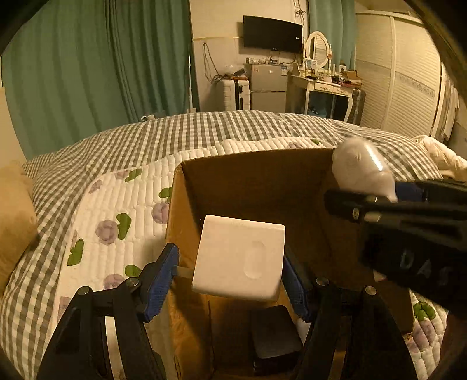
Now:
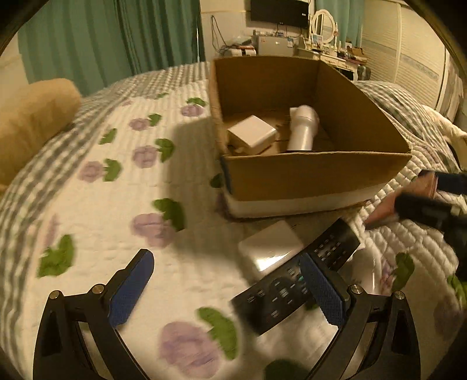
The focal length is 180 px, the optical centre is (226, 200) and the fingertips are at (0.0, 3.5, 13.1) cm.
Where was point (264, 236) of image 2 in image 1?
out of view
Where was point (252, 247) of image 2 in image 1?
out of view
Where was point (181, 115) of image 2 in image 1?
[152, 220]
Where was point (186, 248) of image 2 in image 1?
out of view
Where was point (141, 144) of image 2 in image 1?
[110, 269]
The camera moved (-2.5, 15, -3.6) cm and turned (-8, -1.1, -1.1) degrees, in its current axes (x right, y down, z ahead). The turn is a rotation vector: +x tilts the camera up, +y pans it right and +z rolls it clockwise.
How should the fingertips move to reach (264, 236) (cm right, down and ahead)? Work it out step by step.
In image 1: out of view, so can't triangulate
Estimated depth ≈ 16.7 cm
Right of the camera ≈ 3.7 cm
Down from the camera ≈ 3.4 cm
Offset = (right, down, depth) − fingertips = (3.7, 3.4, 16.7) − (0.0, 3.5, 13.1) = (3.7, -0.1, 3.6) cm
Between the fingers? no
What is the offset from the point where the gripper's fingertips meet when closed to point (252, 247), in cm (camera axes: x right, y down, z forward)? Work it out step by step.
In image 1: out of view, so can't triangulate
Estimated depth ≈ 15.9 cm
Right of the camera = (x − centre x) × depth ÷ focal length = (252 − 226) × 15.9 ÷ 180 = 2.3 cm
Down from the camera = (y − centre y) × depth ÷ focal length = (247 − 200) × 15.9 ÷ 180 = 4.2 cm
Offset = (right, down, depth) − fingertips = (2.3, 4.2, 15.9) − (0.0, 3.5, 13.1) = (2.3, 0.7, 2.8) cm
Between the fingers? no
